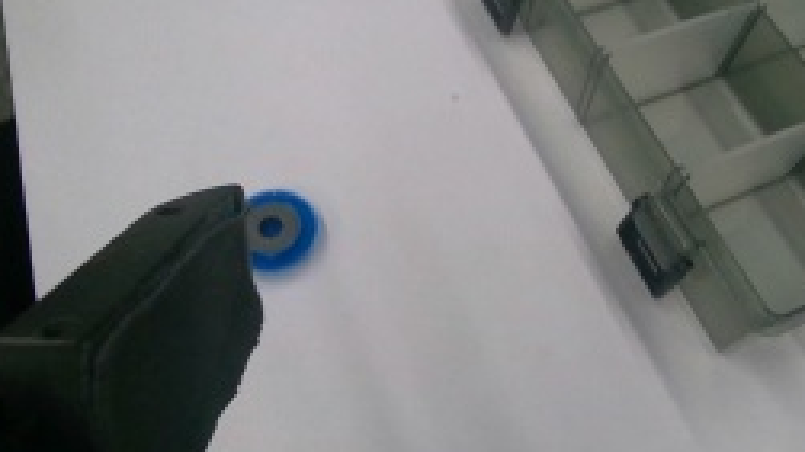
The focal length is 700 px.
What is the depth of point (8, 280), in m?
0.293
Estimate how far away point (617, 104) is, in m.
0.226
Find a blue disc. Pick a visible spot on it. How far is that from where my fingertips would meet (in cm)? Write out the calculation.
Where the fingertips would meet: at (535, 213), depth ≈ 11.2 cm
Blue disc: at (280, 216), depth ≈ 22.8 cm
Forward = object depth - fingertip depth = 22.8 - 11.2 = 11.6 cm
Right of the fingertips ≈ -7.4 cm
Down from the fingertips ≈ 0.8 cm
Total distance = √(forward² + right² + down²) = √(11.6² + (-7.4)² + 0.8²) = 13.8 cm
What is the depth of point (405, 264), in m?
0.230
